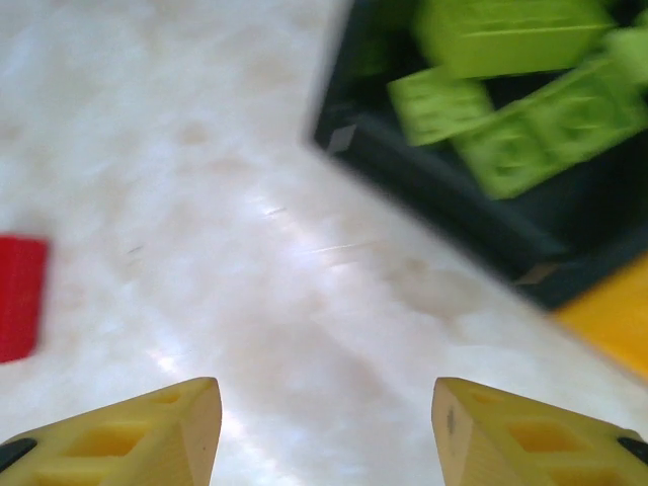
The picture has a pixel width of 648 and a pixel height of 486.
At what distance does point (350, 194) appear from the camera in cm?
19.5

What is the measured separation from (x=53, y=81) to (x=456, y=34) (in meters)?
0.220

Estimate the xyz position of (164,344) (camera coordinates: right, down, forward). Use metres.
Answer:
(-0.082, 0.050, 0.203)

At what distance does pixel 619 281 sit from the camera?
125 millimetres

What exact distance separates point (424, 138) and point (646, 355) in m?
0.113

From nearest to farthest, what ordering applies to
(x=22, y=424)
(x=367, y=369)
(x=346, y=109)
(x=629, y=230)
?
1. (x=629, y=230)
2. (x=346, y=109)
3. (x=367, y=369)
4. (x=22, y=424)

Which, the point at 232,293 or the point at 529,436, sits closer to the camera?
the point at 529,436

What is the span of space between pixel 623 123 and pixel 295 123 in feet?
0.465

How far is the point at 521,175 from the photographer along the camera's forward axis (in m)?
0.164

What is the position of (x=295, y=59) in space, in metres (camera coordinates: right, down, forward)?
(-0.015, -0.097, 0.205)

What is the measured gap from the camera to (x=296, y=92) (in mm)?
204

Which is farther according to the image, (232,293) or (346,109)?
(232,293)

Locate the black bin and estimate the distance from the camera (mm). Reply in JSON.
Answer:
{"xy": [446, 203], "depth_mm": 150}

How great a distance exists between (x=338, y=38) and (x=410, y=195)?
0.204ft

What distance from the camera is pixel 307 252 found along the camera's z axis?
0.196 m

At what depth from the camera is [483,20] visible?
15.0 cm

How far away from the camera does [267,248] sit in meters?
0.199

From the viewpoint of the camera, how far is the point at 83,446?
0.215 ft
